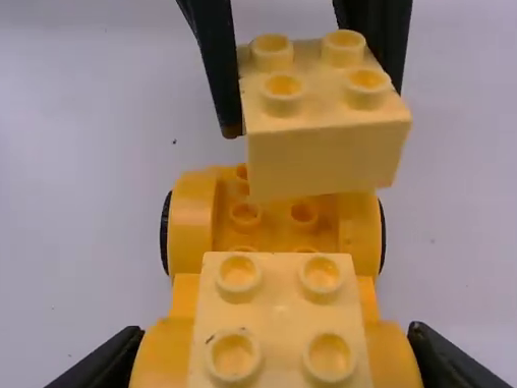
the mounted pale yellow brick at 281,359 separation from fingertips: 27 millimetres
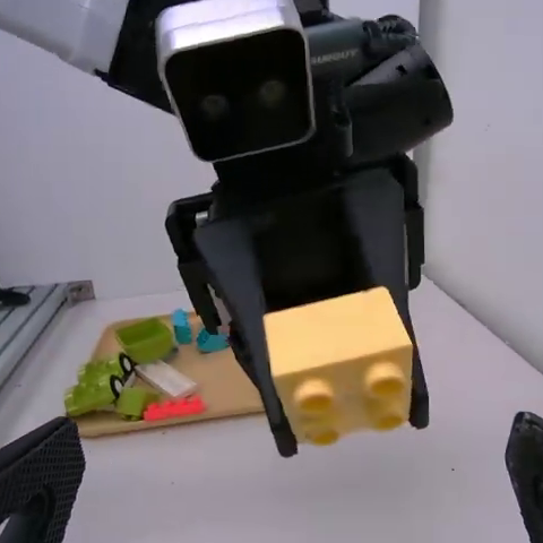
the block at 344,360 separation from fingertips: 21 millimetres
